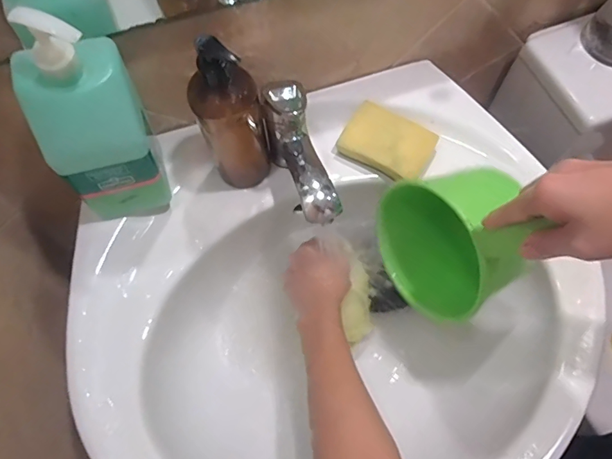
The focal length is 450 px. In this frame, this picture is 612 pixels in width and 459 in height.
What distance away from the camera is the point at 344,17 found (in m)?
0.483

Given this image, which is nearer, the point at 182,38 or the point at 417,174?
the point at 182,38

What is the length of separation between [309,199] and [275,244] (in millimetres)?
175

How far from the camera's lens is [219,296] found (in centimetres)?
58.1

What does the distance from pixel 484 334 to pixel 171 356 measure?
0.366 m

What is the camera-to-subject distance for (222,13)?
1.417 ft

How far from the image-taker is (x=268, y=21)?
0.458 metres

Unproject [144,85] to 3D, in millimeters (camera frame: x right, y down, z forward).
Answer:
(-171, -153, 481)

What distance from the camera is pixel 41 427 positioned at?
0.483 meters

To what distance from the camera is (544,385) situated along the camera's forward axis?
450 millimetres

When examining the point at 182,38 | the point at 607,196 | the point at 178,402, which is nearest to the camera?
the point at 607,196

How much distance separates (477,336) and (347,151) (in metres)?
0.273

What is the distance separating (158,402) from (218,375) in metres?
0.085

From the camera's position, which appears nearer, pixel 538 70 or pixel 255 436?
pixel 255 436

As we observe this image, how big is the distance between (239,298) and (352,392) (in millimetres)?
250

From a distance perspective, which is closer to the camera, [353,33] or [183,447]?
[183,447]

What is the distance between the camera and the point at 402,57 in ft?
1.868

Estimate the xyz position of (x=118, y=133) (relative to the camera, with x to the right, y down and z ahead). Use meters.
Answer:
(-0.158, -0.081, 0.383)

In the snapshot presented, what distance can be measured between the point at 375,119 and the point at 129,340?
36.7 centimetres

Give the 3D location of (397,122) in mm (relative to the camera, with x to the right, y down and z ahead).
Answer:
(110, -128, 535)

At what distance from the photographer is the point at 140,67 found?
0.457 meters

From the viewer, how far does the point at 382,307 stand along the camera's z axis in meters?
0.603

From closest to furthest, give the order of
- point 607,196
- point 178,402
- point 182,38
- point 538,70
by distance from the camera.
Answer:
1. point 607,196
2. point 182,38
3. point 178,402
4. point 538,70
